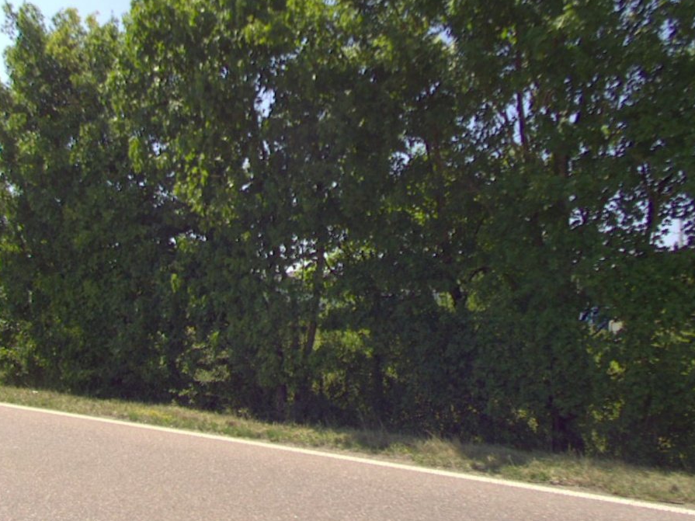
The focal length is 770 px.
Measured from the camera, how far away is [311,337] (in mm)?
10032

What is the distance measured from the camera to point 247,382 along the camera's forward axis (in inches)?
415

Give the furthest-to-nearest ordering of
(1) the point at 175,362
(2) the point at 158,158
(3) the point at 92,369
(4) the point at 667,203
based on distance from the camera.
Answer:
1. (3) the point at 92,369
2. (1) the point at 175,362
3. (2) the point at 158,158
4. (4) the point at 667,203

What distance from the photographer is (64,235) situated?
12804 mm

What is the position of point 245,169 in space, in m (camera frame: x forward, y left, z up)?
(10.35, 1.39, 1.18)

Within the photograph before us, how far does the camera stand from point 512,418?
860 cm

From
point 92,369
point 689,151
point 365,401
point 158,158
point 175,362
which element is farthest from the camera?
point 92,369

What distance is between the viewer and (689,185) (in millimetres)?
7839

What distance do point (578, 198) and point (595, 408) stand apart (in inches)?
82.0

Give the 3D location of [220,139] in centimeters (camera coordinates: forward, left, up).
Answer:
(967, 162, 148)

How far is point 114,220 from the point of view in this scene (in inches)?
486

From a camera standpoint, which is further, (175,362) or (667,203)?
(175,362)

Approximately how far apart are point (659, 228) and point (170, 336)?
6.65 m

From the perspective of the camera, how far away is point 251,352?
10580 millimetres

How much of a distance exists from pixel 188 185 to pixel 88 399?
4167 mm

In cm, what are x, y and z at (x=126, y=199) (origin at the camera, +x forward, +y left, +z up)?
(1192, 351, 95)

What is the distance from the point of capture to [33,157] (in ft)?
40.4

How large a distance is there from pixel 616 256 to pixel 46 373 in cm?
942

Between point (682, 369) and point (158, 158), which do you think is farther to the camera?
point (158, 158)

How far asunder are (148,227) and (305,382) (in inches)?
146

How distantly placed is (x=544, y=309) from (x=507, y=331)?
0.53m

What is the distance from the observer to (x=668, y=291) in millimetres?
8005

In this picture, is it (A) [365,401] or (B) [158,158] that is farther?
(B) [158,158]
